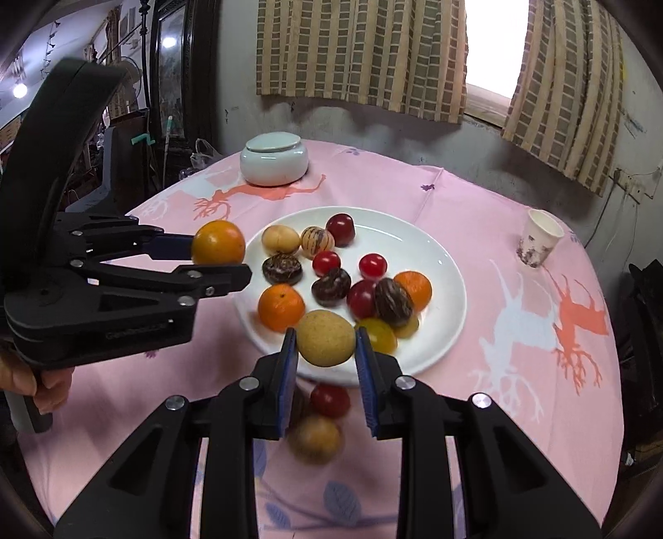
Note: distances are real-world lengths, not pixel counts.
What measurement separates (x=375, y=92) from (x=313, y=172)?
0.58 meters

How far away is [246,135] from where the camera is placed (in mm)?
1253

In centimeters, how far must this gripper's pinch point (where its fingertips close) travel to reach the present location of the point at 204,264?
8.1

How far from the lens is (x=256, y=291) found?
10.66 inches

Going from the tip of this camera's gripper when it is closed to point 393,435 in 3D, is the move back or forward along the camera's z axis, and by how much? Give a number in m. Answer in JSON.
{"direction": "back", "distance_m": 0.066}

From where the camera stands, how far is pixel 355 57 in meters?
0.68

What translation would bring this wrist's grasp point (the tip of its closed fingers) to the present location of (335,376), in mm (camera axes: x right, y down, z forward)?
(5, 44, 55)

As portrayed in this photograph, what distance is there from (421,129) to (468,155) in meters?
0.21

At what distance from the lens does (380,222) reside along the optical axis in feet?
1.15

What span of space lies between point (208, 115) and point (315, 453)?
1576 millimetres

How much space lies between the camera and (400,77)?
62.4cm

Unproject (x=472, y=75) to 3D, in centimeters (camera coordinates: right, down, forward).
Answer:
(54.3, -73.7, 63.2)

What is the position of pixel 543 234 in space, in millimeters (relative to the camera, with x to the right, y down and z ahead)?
(315, -53, 270)

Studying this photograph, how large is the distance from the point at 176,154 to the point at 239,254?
1555 millimetres

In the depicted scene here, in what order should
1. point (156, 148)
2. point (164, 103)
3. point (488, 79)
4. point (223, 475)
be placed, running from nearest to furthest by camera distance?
point (223, 475) < point (488, 79) < point (164, 103) < point (156, 148)

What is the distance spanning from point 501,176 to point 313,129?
2.812ft

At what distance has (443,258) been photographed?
0.30 meters

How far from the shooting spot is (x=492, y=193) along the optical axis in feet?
1.62

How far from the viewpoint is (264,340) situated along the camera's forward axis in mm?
209

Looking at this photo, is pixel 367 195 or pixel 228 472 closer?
pixel 228 472

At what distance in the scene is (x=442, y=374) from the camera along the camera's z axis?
0.715ft

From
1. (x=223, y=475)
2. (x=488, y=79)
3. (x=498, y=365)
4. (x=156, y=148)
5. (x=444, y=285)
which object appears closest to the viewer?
(x=223, y=475)

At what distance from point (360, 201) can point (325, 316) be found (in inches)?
13.34

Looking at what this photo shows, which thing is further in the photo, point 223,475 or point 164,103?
point 164,103

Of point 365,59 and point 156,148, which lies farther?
point 156,148

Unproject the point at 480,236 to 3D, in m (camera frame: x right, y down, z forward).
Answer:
(0.256, -0.058, 0.370)

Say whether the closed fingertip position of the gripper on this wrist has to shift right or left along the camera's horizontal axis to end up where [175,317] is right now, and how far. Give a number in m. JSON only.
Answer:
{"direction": "left", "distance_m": 0.057}
